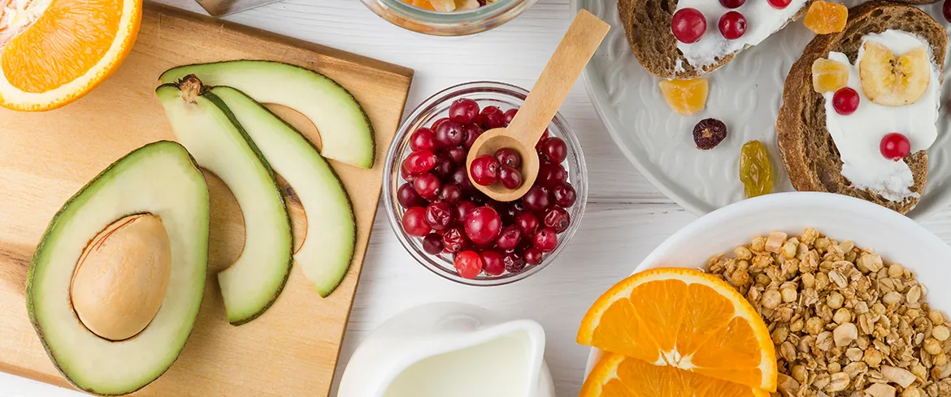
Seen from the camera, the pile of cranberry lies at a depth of 35 cm.
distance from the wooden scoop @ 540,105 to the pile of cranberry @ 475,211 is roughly 5 cm
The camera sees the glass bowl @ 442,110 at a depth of 39 cm.
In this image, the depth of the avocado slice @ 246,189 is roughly 39 cm.
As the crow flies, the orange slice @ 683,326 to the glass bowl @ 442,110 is 14 cm.
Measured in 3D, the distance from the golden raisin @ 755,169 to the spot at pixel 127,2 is 27 cm.
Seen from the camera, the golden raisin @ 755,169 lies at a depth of 39 cm.
